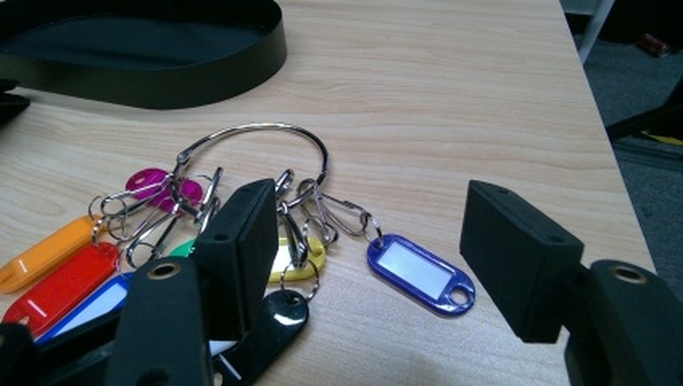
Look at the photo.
Q: longest dimension the blue tag
A: 48 mm
Q: How far does the blue tag lie from the point of view of this shot?
A: 144 mm
